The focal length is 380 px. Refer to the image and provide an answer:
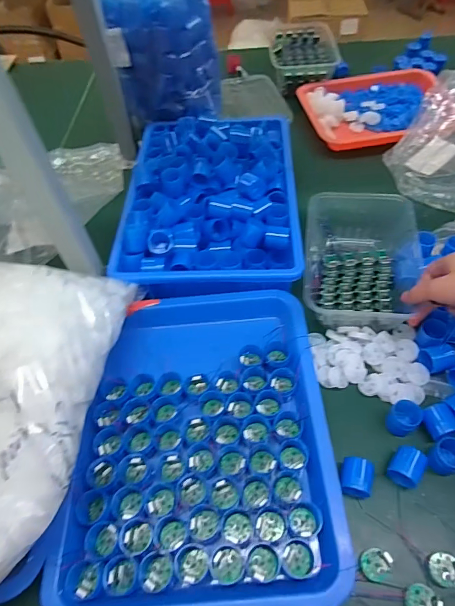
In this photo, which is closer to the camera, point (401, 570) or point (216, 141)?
point (401, 570)

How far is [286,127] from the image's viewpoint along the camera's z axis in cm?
66.9

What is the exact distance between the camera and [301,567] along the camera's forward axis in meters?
0.32

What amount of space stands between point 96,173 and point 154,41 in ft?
0.76

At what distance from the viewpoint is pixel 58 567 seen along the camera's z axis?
1.031 ft

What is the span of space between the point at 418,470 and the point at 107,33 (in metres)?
0.73

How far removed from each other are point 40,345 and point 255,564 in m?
0.27

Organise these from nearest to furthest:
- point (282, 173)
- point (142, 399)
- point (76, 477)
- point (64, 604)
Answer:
point (64, 604) < point (76, 477) < point (142, 399) < point (282, 173)

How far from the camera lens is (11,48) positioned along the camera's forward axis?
2053 mm

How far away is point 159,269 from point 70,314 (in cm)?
14.1

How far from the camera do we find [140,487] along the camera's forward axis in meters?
0.36

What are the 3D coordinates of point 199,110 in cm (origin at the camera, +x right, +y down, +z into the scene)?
(-4.8, -33.5, 70.3)

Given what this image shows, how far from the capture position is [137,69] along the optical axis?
0.67 m

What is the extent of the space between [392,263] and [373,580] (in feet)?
1.22

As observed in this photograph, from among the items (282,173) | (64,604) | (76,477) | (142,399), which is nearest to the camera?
(64,604)

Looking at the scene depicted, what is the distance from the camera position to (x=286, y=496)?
0.35 metres

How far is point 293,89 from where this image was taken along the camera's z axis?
33.03 inches

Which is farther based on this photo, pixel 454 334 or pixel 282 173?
pixel 282 173

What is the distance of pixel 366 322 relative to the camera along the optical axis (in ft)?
1.54

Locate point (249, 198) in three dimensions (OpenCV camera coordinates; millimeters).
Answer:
(32, -144, 552)

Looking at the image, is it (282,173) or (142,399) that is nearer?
(142,399)

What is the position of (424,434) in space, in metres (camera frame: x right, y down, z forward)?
(0.210, 0.142, 0.393)

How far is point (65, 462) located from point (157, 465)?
0.10 meters
